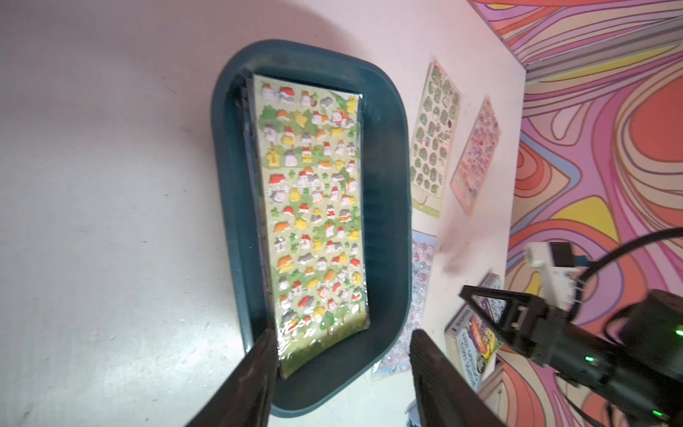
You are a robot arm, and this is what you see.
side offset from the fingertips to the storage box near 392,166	4.9 cm right
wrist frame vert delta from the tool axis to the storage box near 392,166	1.8 cm up
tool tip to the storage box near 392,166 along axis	16.6 cm
